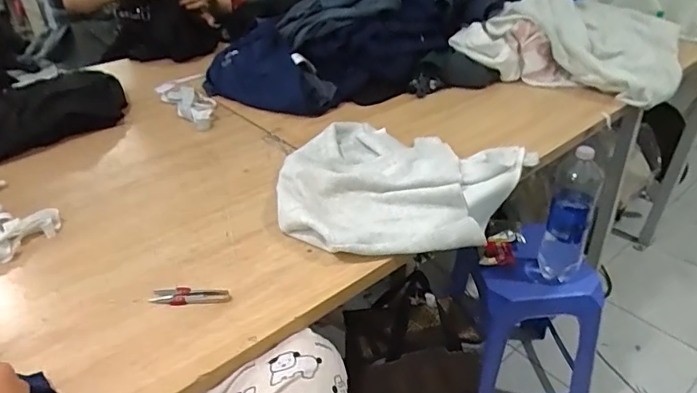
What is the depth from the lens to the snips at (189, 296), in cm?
63.0
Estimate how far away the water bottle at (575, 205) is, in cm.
104.3
